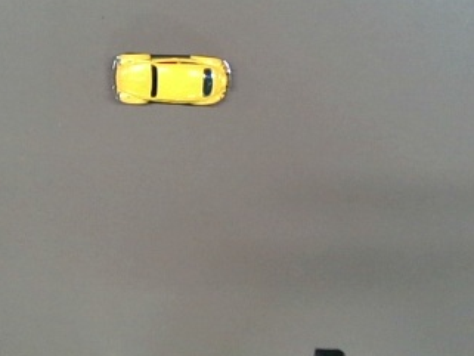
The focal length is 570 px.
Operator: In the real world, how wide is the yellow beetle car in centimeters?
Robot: 4.5
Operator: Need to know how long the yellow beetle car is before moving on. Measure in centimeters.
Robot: 11.0
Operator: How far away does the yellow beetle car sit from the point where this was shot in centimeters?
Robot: 53.7
